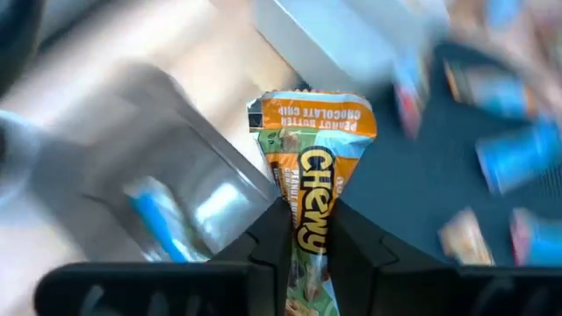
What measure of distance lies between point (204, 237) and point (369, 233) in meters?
0.234

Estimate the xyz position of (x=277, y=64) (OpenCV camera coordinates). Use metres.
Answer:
(-0.006, -0.116, 0.342)

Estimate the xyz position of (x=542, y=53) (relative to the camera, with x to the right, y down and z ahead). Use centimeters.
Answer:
(34.6, -14.4, 37.6)

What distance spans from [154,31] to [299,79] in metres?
0.186

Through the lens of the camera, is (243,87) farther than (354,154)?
Yes

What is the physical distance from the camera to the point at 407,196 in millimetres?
302

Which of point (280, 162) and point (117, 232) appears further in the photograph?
point (117, 232)

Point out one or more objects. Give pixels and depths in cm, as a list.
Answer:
- blue bar (162, 223): 26.2 cm
- orange granola bar (313, 132): 8.8 cm

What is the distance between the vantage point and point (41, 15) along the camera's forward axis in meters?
0.323

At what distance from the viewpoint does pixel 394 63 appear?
1.105 feet

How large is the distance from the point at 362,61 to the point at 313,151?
0.980ft

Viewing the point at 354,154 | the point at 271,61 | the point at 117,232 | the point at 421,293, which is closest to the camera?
the point at 421,293

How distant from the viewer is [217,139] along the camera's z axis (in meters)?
0.308

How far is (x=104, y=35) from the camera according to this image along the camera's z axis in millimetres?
337

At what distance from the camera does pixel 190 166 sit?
0.973ft

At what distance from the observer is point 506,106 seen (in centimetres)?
34.3

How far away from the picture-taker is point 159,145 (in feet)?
0.980

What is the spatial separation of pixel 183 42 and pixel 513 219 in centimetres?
42.2
